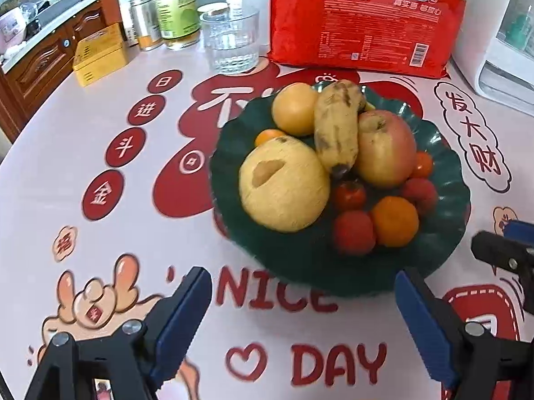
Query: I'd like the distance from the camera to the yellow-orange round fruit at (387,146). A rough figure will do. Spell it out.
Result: Eight inches
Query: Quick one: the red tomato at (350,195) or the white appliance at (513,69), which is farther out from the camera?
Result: The white appliance
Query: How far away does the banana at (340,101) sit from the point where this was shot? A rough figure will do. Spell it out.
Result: Eight inches
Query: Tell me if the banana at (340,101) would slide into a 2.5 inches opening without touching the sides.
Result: Yes
